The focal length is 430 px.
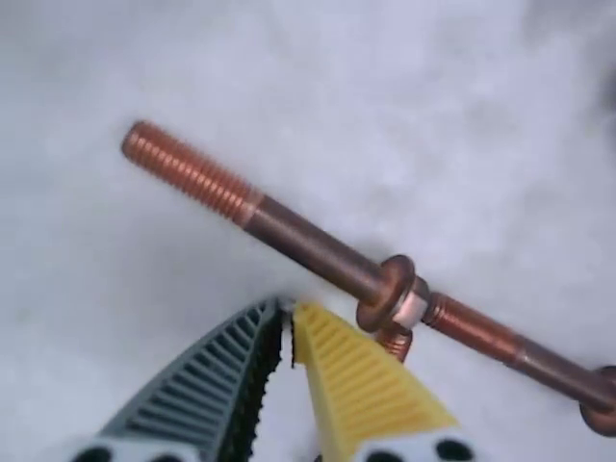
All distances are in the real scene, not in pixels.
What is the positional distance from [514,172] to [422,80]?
0.037m

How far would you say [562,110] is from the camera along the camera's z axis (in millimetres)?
111

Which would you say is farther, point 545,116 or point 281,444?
point 281,444

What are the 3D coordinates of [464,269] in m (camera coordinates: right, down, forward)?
(0.048, 0.011, 0.134)

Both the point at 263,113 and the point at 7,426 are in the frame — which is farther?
the point at 7,426

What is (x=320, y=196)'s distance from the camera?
12.3 cm

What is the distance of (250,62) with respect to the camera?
10.7 cm

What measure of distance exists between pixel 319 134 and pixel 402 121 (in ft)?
0.072

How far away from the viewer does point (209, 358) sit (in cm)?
9.7

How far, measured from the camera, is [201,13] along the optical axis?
102mm

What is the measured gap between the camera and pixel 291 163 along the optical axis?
0.119 meters

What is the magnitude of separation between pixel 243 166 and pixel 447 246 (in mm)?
64

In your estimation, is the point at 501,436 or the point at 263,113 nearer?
the point at 263,113

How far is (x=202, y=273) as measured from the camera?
5.29 inches

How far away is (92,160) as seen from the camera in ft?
0.386

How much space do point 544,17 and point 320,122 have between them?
0.057 metres

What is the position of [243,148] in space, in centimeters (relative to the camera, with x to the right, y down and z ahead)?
(-1.8, -2.3, 11.7)

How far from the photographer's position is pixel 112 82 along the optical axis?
0.356 ft

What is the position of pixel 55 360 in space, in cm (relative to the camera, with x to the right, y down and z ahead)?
(-8.8, 4.4, 15.1)

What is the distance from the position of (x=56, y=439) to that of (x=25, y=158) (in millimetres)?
114
